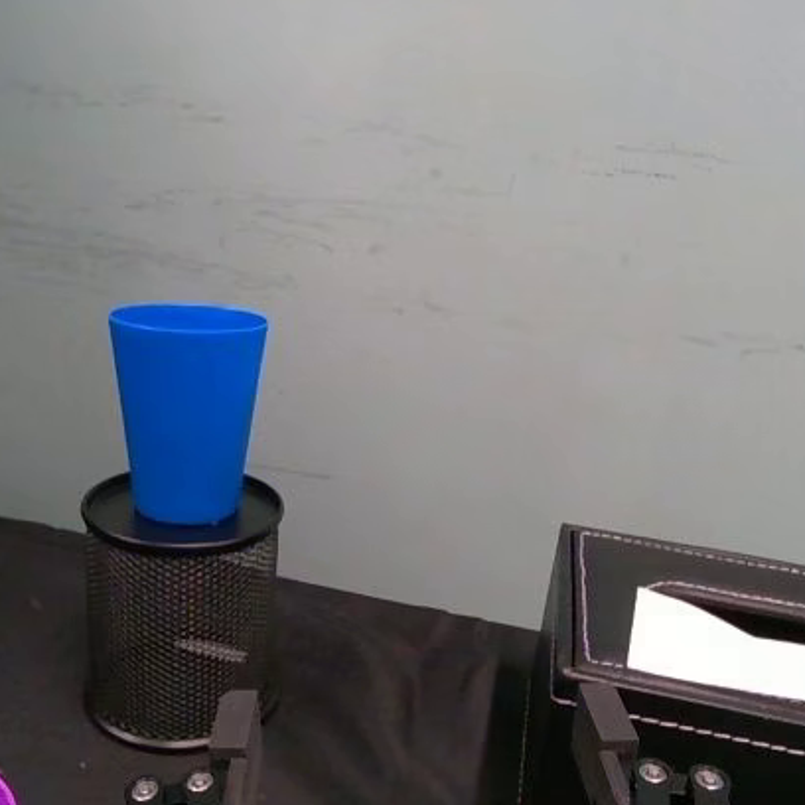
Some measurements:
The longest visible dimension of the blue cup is 3.7 in.
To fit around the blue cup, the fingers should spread 2.0 in.
